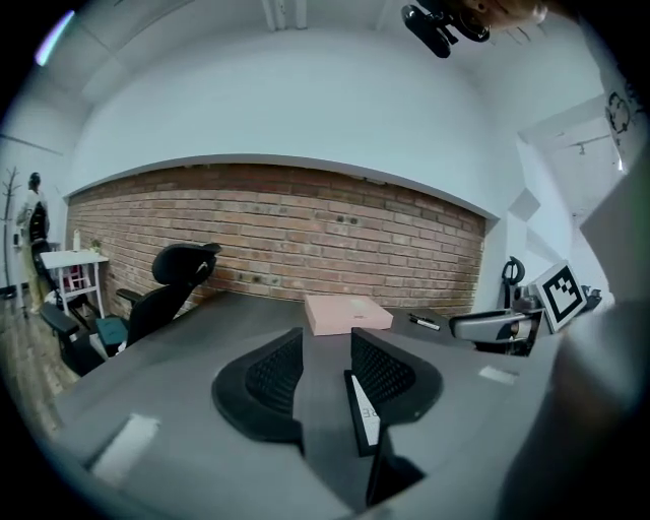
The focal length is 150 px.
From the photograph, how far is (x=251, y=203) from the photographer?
68.8 cm

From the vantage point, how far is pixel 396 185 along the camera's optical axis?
29.78 inches

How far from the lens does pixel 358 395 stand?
250mm

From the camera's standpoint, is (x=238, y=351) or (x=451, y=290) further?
(x=451, y=290)

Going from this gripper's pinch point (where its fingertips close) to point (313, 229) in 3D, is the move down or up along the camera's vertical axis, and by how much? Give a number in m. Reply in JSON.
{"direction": "up", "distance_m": 0.189}

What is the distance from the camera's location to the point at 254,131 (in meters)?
0.535

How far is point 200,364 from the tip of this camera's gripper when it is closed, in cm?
32.8

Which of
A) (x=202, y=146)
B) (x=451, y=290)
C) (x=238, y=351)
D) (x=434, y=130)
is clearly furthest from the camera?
(x=451, y=290)

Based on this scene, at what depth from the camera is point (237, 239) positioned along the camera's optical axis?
694mm

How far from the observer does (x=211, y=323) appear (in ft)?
1.354

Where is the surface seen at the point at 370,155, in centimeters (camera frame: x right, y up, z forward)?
(18.4, 44.6, 59.2)

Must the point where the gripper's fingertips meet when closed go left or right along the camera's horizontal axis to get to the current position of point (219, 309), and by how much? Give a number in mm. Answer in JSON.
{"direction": "left", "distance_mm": 435}

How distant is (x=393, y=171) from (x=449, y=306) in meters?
0.936

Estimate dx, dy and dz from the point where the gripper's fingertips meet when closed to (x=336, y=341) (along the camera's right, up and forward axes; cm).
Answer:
(1.9, -21.8, 34.4)

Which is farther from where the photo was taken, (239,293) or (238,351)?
(239,293)

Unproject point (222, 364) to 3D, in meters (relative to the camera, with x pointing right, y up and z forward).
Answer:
(-0.216, -0.220, 0.240)

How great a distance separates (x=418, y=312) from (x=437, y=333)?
235 mm

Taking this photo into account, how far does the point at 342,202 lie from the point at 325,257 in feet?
0.938

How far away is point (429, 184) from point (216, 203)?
107.2 centimetres

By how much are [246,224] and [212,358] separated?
0.601m

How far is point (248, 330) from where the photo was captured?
432 mm

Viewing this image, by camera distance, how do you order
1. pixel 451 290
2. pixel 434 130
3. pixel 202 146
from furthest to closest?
pixel 451 290
pixel 434 130
pixel 202 146

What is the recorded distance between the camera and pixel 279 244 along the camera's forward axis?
71.9 cm

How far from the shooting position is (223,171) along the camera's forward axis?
0.655m

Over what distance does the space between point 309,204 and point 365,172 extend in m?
0.302

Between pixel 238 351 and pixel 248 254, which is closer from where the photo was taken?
pixel 238 351

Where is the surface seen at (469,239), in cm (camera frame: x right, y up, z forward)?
(98.6, 12.4, 84.3)
